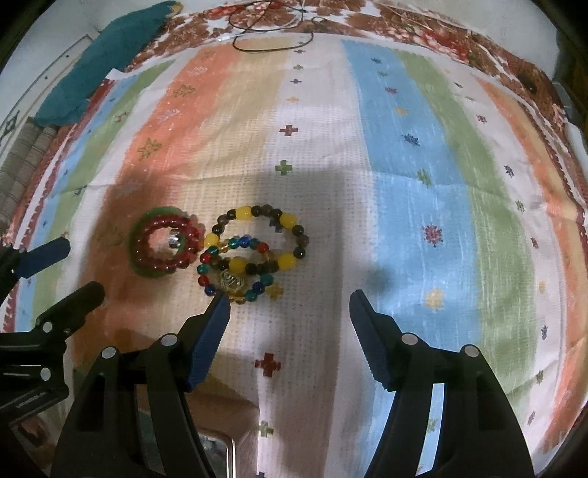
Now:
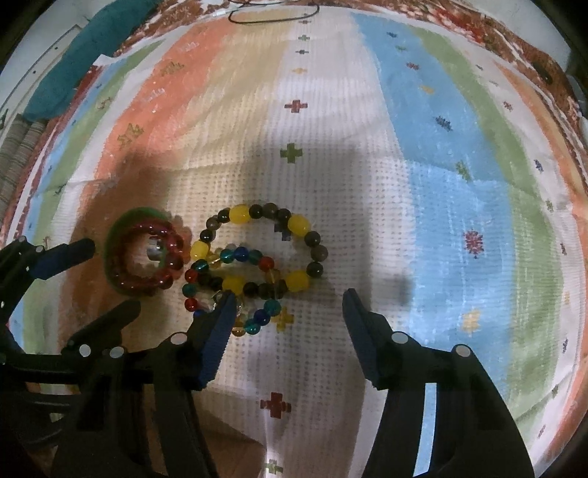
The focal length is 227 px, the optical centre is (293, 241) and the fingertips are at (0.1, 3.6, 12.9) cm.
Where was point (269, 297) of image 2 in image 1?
[264, 273]
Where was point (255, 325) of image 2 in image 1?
[253, 294]
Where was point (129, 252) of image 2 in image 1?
[152, 241]
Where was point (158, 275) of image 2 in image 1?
[178, 258]
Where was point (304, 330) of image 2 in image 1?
[291, 299]
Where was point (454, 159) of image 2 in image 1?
[416, 168]
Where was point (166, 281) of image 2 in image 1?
[184, 262]
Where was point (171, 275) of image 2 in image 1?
[189, 257]
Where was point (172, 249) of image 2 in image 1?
[190, 238]
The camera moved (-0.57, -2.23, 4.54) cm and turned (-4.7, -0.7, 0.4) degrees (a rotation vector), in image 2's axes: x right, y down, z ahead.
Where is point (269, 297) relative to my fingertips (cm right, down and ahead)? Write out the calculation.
In image 1: (264, 273)
Lens distortion: small
With the camera's turn undone = (264, 273) rotated by (4.7, 0.7, -0.4) degrees = (267, 254)
Disparity in y = 254 − 297 = -43 px
Pixels from centre = 254 − 241 = 13 px
Depth = (focal length × move down − pixels from centre × move ahead) / disparity = (227 × (-2.23) − 13 × 4.54) / (-43) = (-506.21 − 59.02) / (-43) = -565.23 / (-43) = 13.1 cm
Right of the camera = (x − centre x) × depth / focal length = (269 − 293) × 13.1 / 227 = -1.4 cm
Down from the camera = (y − centre y) × depth / focal length = (297 − 241) × 13.1 / 227 = 3.2 cm
Offset = (right, down, depth) − fingertips = (-1.4, 3.2, 13.1) − (0.1, 3.6, 12.9) = (-1.5, -0.4, 0.2) cm
Is that point where the fingertips would close? yes
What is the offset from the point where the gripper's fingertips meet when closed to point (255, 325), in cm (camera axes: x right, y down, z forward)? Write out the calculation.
In image 1: (253, 294)
Lens distortion: small
With the camera's turn undone = (253, 294) rotated by (4.7, 0.7, -0.4) degrees = (257, 275)
Disparity in y = 275 − 325 = -50 px
Pixels from centre = 275 − 241 = 34 px
Depth = (focal length × move down − pixels from centre × move ahead) / disparity = (227 × (-2.23) − 34 × 4.54) / (-50) = (-506.21 − 154.36) / (-50) = -660.57 / (-50) = 13.2 cm
Right of the camera ≈ -2.3 cm
Down from the camera ≈ 5.2 cm
Offset = (right, down, depth) − fingertips = (-2.3, 5.2, 13.2) − (0.1, 3.6, 12.9) = (-2.4, 1.6, 0.3) cm
Is that point where the fingertips would close? maybe
